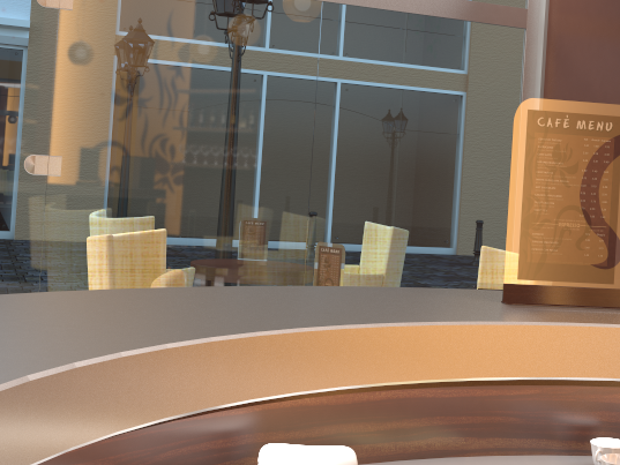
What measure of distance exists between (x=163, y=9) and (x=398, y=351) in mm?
5120

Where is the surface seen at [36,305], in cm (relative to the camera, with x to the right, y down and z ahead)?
(-42, 11, 166)

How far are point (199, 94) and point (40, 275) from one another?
1.45 m

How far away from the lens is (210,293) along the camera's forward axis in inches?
76.0

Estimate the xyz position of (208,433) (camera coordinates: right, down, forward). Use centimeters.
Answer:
(-16, 32, 168)

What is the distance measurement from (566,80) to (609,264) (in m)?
5.10

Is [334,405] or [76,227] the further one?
[76,227]

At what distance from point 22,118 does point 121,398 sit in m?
5.23

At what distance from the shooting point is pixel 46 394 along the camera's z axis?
115cm

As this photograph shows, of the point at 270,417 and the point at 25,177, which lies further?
the point at 25,177

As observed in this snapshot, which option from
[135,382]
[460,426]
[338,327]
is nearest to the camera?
[135,382]

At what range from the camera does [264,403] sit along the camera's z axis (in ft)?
5.19

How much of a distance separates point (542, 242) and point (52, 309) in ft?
3.12

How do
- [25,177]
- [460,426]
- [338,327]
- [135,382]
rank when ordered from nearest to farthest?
[135,382] → [338,327] → [460,426] → [25,177]

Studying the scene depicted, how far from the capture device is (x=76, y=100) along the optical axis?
631 cm

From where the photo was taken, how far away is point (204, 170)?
6568mm

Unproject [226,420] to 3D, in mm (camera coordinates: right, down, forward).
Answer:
(-132, 302, 1698)

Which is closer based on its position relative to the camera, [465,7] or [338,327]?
[338,327]

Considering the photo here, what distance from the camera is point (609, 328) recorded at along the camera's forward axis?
1.78m

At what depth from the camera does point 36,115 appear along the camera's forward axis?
624 centimetres

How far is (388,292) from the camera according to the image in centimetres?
211

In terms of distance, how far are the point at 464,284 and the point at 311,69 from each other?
1.85m

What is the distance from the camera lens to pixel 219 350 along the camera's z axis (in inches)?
56.5
